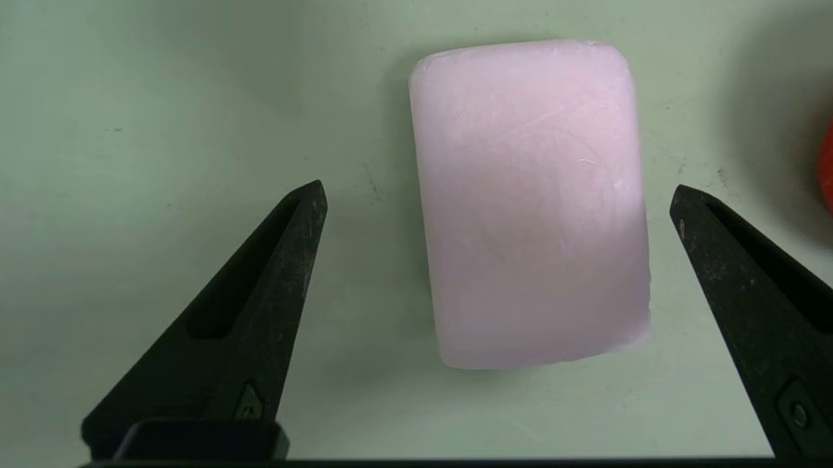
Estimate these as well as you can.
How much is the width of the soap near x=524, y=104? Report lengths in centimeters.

~5.8 centimeters

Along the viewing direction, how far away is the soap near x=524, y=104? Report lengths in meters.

~0.120 meters

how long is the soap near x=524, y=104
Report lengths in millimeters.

~85 millimeters

